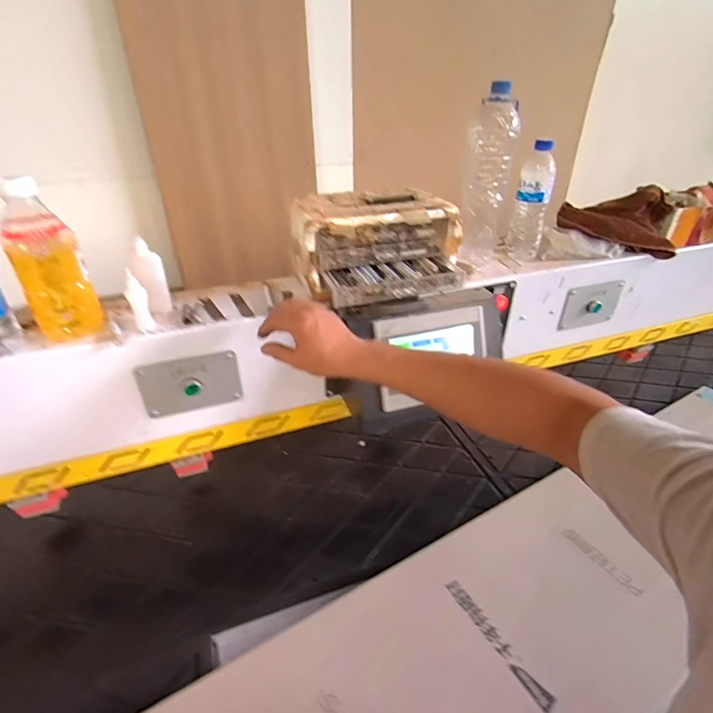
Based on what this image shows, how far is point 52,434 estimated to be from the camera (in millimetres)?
663

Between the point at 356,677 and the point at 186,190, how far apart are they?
156.4cm

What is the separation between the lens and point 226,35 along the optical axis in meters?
1.362

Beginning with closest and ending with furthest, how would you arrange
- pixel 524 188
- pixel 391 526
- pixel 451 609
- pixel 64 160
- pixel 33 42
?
pixel 451 609, pixel 524 188, pixel 391 526, pixel 33 42, pixel 64 160

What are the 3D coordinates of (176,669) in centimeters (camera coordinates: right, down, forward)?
(-29.2, 50.7, 68.8)

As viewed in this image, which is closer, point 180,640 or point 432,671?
point 432,671

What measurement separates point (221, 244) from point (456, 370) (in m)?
1.441

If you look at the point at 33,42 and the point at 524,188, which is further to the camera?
the point at 33,42

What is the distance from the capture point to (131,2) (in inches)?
48.30

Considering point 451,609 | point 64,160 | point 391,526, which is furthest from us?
point 64,160

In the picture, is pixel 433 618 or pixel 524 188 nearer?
pixel 433 618

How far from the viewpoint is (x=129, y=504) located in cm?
94.7

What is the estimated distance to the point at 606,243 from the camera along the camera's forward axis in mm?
885

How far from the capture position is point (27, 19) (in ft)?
4.167

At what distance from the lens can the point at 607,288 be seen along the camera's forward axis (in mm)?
917

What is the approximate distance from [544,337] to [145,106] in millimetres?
1462

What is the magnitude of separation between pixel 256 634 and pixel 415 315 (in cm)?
60.9

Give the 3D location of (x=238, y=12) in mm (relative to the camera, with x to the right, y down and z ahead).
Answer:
(-374, -1089, 1345)

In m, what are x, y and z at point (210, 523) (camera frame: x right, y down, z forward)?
(-0.301, 0.345, 0.878)

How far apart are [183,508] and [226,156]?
1245 millimetres

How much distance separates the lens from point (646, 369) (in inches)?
53.91

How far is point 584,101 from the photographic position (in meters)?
2.332

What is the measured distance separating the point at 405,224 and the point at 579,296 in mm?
448
